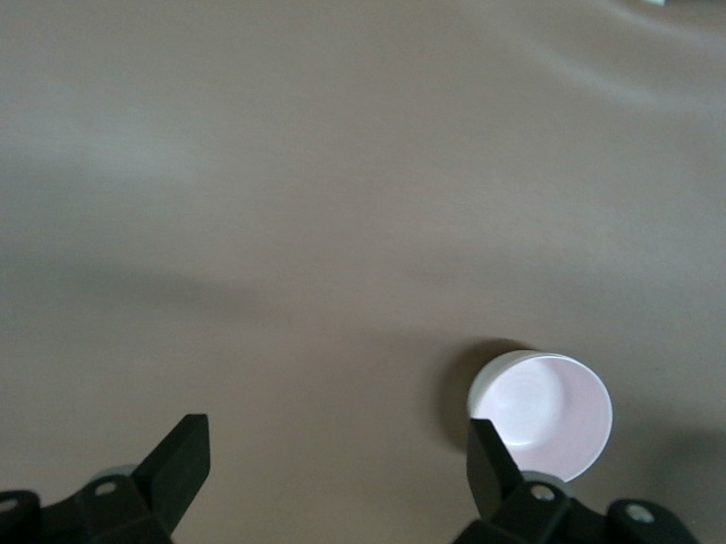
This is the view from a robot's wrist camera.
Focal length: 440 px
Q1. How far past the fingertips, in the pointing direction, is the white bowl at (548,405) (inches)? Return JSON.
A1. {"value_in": 8.8}

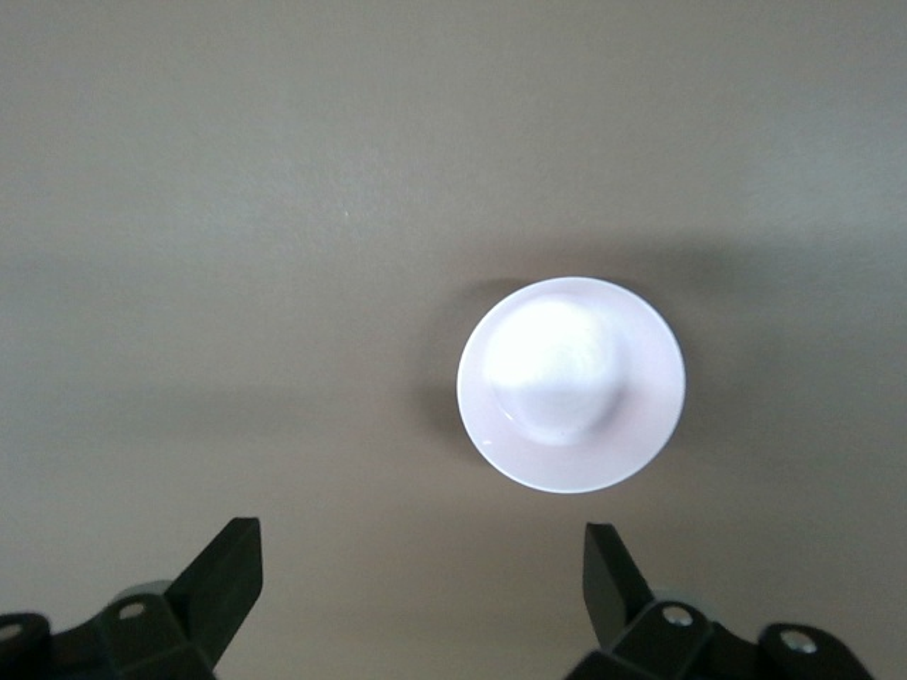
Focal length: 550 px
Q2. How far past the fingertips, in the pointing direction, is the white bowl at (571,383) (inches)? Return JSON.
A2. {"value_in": 6.5}

